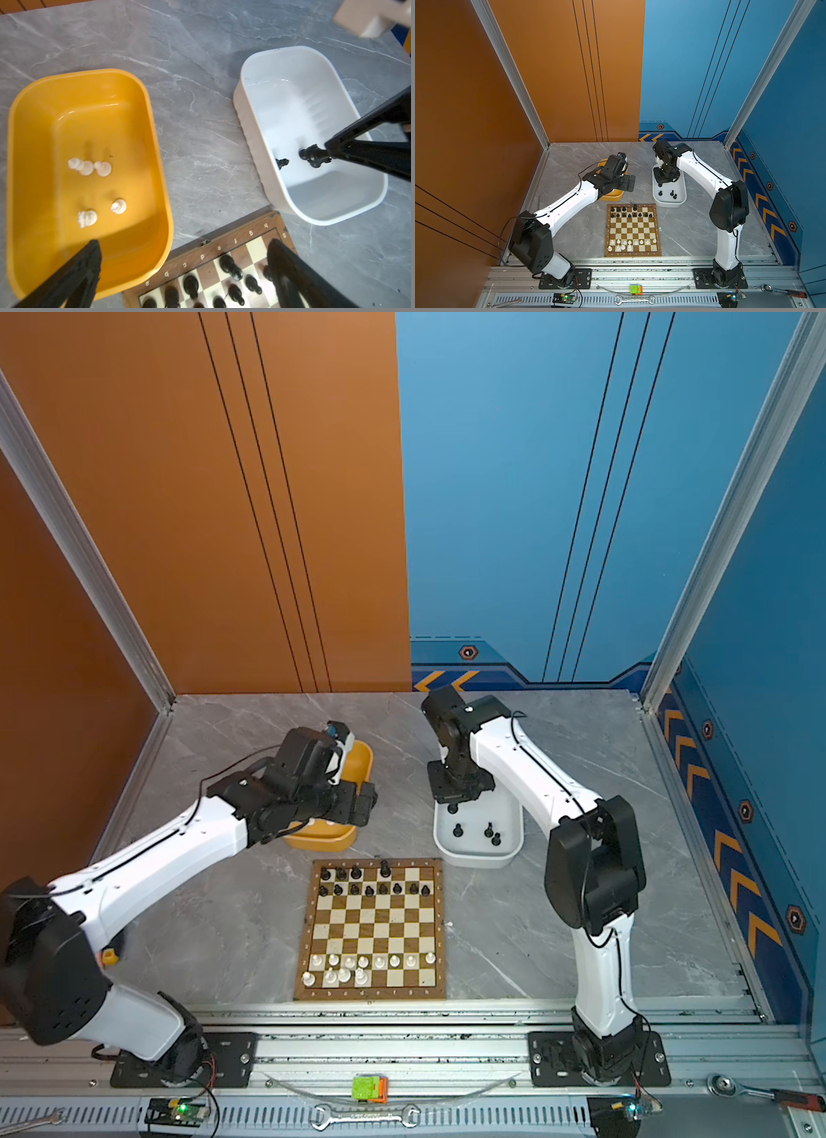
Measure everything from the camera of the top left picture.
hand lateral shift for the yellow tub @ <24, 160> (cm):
left 19.0
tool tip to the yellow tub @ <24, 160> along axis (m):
0.122
